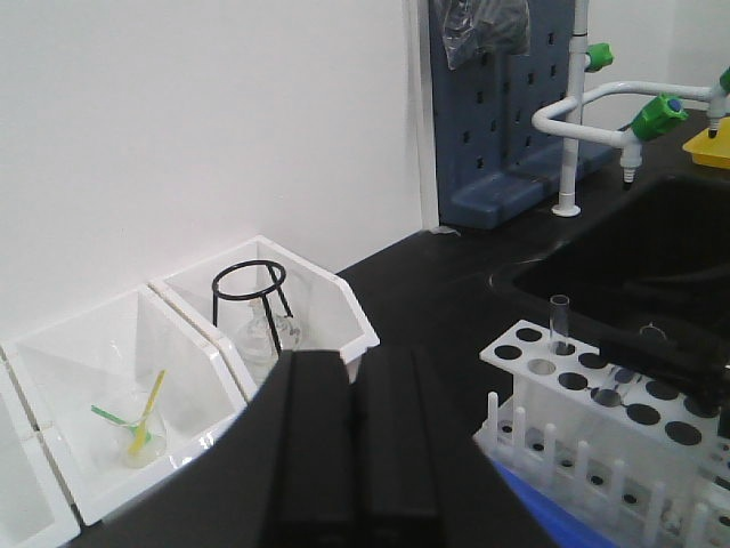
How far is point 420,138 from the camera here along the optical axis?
88.8 cm

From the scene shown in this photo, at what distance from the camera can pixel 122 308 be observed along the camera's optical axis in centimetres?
64.0

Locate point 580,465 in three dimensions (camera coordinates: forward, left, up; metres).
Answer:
(0.450, -0.181, -0.170)

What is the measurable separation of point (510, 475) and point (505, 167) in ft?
2.188

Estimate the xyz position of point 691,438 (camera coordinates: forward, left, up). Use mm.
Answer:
(400, -240, -133)

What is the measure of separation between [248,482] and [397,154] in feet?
2.686

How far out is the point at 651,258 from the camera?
1.057 meters

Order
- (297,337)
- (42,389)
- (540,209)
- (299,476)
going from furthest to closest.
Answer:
(540,209) → (297,337) → (42,389) → (299,476)

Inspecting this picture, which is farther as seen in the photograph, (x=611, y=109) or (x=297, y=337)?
(x=611, y=109)

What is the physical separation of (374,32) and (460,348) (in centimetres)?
44.4

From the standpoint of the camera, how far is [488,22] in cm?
77.4

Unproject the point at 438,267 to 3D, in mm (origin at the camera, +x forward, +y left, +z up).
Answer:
(841, -129, -25)

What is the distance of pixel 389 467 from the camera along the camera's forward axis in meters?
0.087

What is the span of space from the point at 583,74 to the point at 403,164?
29.7 centimetres

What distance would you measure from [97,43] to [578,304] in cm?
78.8

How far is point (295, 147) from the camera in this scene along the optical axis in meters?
0.748

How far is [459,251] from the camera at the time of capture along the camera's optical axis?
0.876 meters

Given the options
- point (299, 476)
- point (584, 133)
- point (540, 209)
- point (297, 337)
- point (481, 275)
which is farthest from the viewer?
point (540, 209)

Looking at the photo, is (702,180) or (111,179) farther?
(702,180)

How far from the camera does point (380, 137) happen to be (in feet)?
2.760

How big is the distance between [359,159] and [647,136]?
1.225 feet

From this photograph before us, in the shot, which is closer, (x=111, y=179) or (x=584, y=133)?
(x=111, y=179)

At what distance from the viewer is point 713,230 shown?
978 mm
